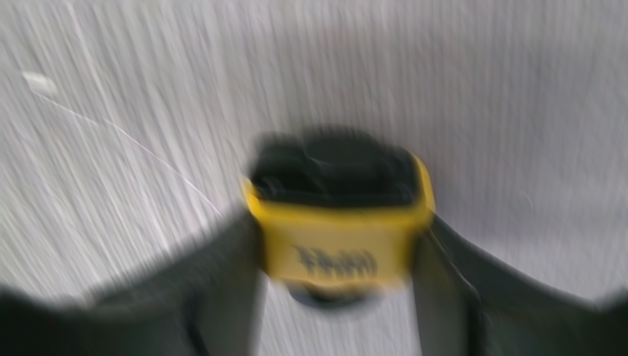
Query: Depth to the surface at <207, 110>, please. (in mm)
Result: 140
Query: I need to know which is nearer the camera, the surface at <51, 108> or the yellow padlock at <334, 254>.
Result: yellow padlock at <334, 254>
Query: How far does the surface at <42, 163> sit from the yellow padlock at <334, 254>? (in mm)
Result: 107
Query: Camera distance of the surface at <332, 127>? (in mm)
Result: 136
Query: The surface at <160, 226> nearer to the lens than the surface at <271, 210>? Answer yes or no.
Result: No
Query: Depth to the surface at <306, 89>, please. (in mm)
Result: 131
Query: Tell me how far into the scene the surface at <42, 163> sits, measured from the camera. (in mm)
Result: 160
